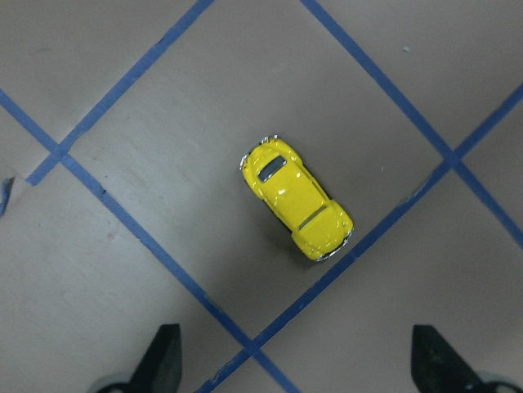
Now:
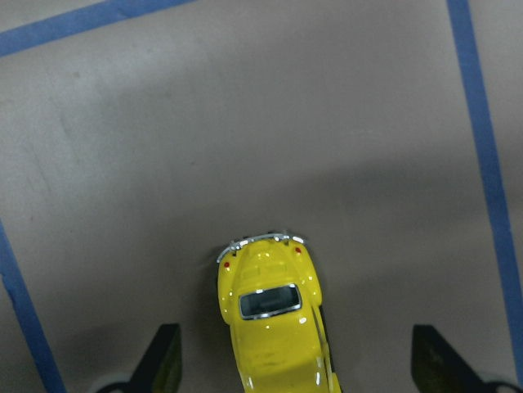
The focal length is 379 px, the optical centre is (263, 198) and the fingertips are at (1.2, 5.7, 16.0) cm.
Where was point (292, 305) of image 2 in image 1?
[282, 164]
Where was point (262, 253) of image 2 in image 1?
[258, 151]
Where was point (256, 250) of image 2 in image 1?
[254, 151]
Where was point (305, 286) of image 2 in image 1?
[285, 154]
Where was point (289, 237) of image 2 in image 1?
[268, 137]
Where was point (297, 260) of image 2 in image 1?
[277, 145]
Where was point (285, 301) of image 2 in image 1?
[278, 164]
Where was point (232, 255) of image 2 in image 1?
[246, 162]
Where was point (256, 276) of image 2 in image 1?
[259, 162]
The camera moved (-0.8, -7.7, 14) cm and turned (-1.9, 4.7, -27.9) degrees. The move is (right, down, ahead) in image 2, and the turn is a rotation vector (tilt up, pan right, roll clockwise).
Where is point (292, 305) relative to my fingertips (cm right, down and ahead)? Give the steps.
Match in image 1: (282, 164)
Lens distortion: small
Corrected for the turn = (282, 164) rotated by (1.9, -4.7, 27.9) degrees = (269, 157)
Parallax in y = 157 - 305 = -148 px
Pixels from centre = 157 - 198 = -41 px
Depth = (focal length * move down - pixels from centre * move ahead) / parallax = (379 * (-7.7) - (-41) * 14) / (-148) = (-2918.3 - (-574)) / (-148) = -2344.3 / (-148) = 15.8 cm
Right of the camera = (x - centre x) * depth / focal length = (292 - 263) * 15.8 / 379 = 1.2 cm
Down from the camera = (y - centre y) * depth / focal length = (305 - 198) * 15.8 / 379 = 4.5 cm
Offset = (right, down, depth) - fingertips = (1.2, 4.5, 15.8) - (1.2, 5.7, 16.0) = (0.0, -1.2, -0.2) cm
Would closing now pinch that exact spot? maybe
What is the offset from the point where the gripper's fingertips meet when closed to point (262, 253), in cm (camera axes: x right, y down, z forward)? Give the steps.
Match in image 1: (258, 151)
Lens distortion: small
Corrected for the turn = (258, 151) rotated by (1.9, -4.7, 27.9) degrees = (254, 134)
Parallax in y = 134 - 253 = -119 px
Pixels from centre = 134 - 198 = -64 px
Depth = (focal length * move down - pixels from centre * move ahead) / parallax = (379 * (-7.7) - (-64) * 14) / (-119) = (-2918.3 - (-896)) / (-119) = -2022.3 / (-119) = 17.0 cm
Right of the camera = (x - centre x) * depth / focal length = (262 - 263) * 17.0 / 379 = 0.0 cm
Down from the camera = (y - centre y) * depth / focal length = (253 - 198) * 17.0 / 379 = 2.5 cm
Offset = (right, down, depth) - fingertips = (0.0, 2.5, 17.0) - (1.2, 5.7, 16.0) = (-1.2, -3.2, 1.0) cm
Would closing now pinch that exact spot? no
